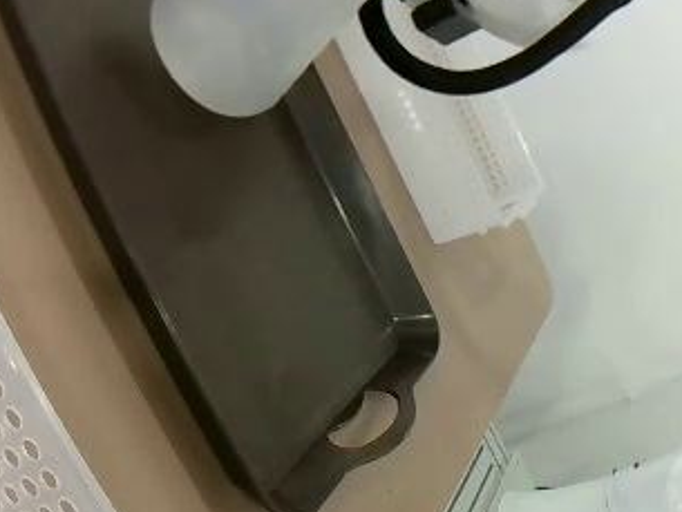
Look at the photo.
* **dist pixel [461, 347] to the tray at pixel [231, 242]:** 31.9 centimetres
* **camera proximity the tray at pixel [231, 242] vs pixel [461, 347]:** the tray at pixel [231, 242]
* **range to pixel [365, 141]:** 73.2 centimetres
